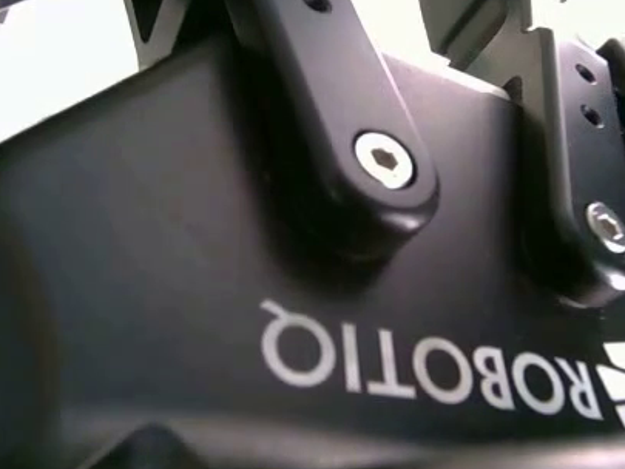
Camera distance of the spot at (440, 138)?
About 9.1 centimetres.
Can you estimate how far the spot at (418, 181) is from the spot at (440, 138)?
About 2.1 centimetres.
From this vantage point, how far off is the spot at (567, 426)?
About 7.3 centimetres.
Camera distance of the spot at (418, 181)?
About 7.3 centimetres.
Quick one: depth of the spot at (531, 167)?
About 9.3 centimetres.
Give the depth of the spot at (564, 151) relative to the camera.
About 9.1 centimetres.
